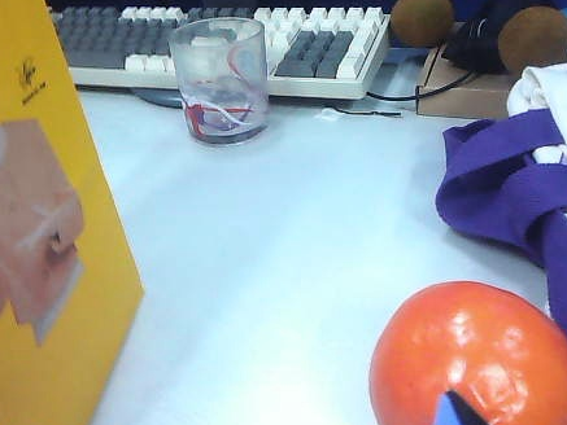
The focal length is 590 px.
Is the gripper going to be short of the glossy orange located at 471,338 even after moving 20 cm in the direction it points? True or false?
False.
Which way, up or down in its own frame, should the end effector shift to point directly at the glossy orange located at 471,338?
Down.
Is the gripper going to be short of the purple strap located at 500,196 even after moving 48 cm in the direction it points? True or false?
False.
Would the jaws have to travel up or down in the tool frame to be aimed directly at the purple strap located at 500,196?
Down.
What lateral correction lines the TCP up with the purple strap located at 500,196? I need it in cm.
Right by 13.7 cm.
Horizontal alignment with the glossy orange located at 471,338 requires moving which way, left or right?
Right.
